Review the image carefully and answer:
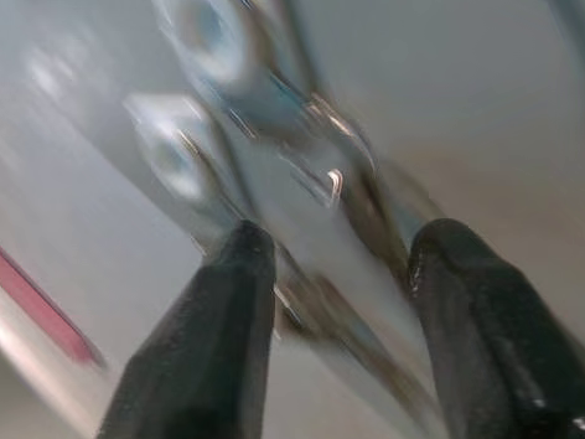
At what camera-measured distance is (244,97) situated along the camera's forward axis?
0.13 metres

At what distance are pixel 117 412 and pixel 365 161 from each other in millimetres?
79

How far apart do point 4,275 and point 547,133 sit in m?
0.54

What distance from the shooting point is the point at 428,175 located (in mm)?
111

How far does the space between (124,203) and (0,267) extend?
1.123ft

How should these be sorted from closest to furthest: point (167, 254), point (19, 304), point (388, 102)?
point (388, 102), point (167, 254), point (19, 304)

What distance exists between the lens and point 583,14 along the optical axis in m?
0.08

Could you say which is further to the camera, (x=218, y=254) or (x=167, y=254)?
(x=167, y=254)

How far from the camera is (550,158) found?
0.297ft

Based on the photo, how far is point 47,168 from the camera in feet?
0.94

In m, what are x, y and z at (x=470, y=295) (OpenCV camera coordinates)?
(0.026, 0.011, 0.072)

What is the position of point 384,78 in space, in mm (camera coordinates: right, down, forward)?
(19, -30, 105)

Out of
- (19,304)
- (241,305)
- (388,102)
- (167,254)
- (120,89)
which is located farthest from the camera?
(19,304)

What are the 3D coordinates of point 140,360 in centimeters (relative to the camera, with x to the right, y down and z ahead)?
(-2.0, 1.8, 6.5)

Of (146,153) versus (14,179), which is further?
(14,179)

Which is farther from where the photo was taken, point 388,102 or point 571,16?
point 388,102

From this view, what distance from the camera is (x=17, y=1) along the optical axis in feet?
0.65

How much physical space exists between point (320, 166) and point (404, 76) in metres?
0.04

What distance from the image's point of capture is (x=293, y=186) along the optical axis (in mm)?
144

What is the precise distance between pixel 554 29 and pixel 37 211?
34.1 cm

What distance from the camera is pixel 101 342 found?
43.8cm

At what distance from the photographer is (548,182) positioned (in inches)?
3.68

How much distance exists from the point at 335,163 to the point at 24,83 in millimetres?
186
